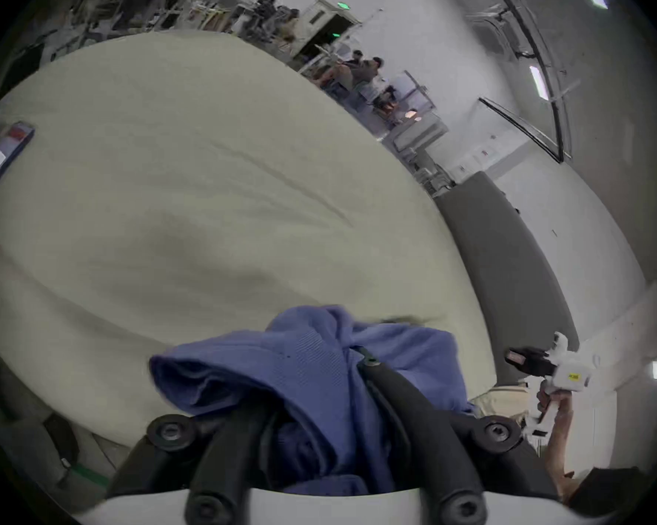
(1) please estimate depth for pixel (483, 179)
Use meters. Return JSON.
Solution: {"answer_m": 1.230}
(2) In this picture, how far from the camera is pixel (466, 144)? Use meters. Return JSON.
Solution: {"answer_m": 6.245}
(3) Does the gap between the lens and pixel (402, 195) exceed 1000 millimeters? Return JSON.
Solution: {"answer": false}
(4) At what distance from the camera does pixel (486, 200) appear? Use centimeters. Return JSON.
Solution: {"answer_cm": 117.0}
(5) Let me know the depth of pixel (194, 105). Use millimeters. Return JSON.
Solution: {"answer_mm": 250}
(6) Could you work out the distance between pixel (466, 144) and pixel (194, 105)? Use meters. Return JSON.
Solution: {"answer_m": 9.319}
